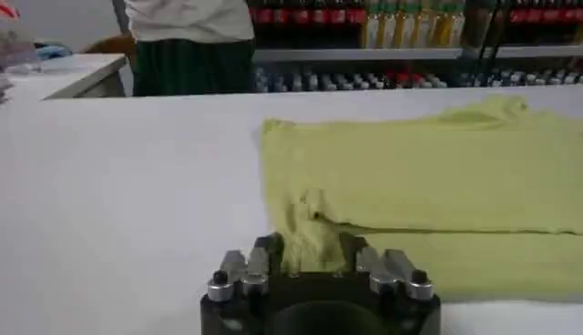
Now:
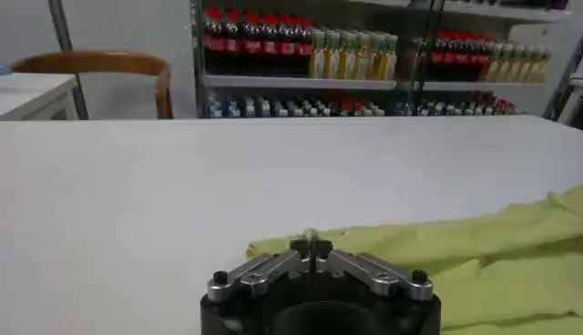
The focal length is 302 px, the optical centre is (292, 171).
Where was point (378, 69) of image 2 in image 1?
[441, 35]
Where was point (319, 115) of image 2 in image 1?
[370, 88]
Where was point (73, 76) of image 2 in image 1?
[123, 55]
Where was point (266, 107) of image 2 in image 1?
[314, 82]
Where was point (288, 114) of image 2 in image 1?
[336, 88]
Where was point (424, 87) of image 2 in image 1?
[498, 54]
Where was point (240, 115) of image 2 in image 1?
[287, 90]
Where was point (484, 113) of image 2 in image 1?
[575, 82]
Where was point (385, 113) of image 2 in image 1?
[448, 85]
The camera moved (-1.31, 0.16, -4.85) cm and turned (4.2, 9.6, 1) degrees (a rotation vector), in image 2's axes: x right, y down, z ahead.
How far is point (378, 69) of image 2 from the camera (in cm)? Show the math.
Match in image 1: (441, 35)
Lens distortion: small
Corrected for the turn = (441, 35) rotated by (-4.2, -9.6, -1) degrees = (377, 66)
Parallax in y = 66 - 69 = -3 px, too small to triangulate
Depth: about 140.9 cm
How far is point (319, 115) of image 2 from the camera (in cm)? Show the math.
Match in image 1: (370, 88)
Lens distortion: small
Corrected for the turn = (370, 88) rotated by (-4.2, -9.6, -1) degrees = (316, 113)
Parallax in x = 316 - 319 = -3 px, too small to triangulate
Depth: about 142.6 cm
